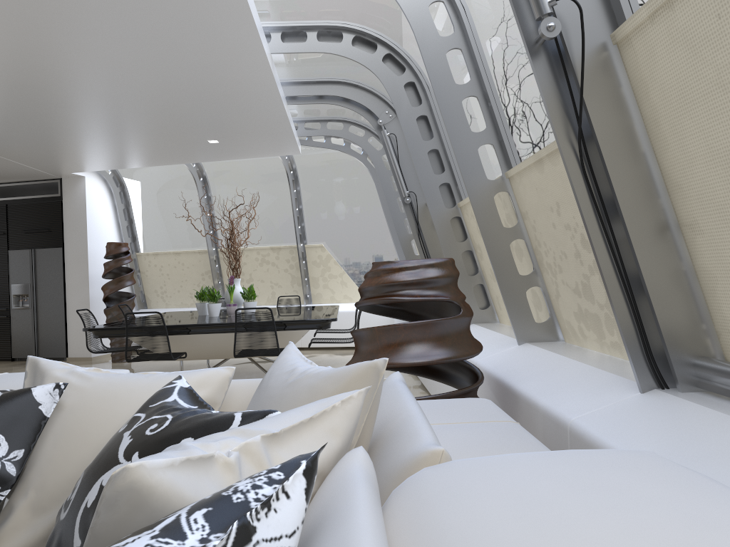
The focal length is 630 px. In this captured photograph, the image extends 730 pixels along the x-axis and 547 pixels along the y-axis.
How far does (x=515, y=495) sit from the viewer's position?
873mm

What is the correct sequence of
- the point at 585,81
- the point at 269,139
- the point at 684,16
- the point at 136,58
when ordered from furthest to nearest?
the point at 269,139 > the point at 136,58 > the point at 585,81 > the point at 684,16

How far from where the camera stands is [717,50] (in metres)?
1.61

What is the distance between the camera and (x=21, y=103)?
592 centimetres

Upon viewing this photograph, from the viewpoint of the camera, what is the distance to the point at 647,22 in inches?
73.3

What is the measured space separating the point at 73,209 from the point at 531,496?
409 inches

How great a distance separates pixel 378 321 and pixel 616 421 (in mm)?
7935

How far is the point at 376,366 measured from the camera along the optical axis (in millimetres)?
1402

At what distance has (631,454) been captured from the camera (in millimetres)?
1045

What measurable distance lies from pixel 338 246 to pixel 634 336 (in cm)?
832

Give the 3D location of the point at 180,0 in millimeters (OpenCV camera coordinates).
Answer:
(-1138, -1682, 3889)

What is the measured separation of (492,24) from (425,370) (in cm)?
186

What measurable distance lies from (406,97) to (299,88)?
1.83 meters

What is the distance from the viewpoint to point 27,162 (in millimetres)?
8691

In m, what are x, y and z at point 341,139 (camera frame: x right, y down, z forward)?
(-0.35, -1.99, 9.38)

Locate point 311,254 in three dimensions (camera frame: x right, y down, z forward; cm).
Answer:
(-88, -31, 1042)

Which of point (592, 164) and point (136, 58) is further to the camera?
point (136, 58)

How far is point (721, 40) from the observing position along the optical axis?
5.21 feet

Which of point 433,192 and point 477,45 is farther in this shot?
point 433,192

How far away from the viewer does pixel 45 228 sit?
1008 cm

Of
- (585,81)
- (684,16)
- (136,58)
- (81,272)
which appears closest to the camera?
(684,16)

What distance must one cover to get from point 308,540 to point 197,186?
32.4ft

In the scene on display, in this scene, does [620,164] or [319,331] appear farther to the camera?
[319,331]
